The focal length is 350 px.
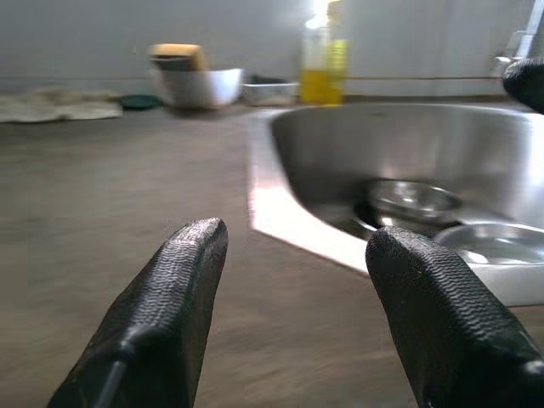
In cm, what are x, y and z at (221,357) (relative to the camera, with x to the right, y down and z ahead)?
(-1.8, 5.2, 11.6)

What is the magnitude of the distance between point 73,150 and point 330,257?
0.297 meters

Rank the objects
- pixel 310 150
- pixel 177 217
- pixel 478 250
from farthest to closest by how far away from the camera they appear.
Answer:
pixel 310 150, pixel 478 250, pixel 177 217

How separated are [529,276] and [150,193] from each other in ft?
0.732

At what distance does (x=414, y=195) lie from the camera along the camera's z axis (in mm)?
597

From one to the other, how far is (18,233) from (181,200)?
9.3 cm

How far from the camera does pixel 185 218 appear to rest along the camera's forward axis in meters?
0.208

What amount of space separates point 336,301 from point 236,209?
9.9 centimetres

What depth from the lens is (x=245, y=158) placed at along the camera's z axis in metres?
0.313

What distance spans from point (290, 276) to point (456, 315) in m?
0.096

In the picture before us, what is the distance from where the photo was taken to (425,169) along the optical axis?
0.616 m

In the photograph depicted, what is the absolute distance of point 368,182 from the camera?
2.019 feet

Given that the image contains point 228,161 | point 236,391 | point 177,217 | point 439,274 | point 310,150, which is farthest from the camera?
point 310,150

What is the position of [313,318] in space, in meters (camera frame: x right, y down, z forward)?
(0.015, 0.043, 0.132)

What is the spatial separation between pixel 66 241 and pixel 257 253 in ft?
0.344

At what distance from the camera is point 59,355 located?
0.118 meters

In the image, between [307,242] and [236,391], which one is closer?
[236,391]

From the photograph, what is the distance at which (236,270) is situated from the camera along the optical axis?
0.159 meters

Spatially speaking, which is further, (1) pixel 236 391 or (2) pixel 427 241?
(1) pixel 236 391

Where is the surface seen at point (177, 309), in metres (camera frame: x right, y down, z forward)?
(-0.017, 0.019, 0.061)

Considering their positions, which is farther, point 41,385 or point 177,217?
point 177,217

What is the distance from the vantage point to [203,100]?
50.0 centimetres

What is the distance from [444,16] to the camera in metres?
0.591
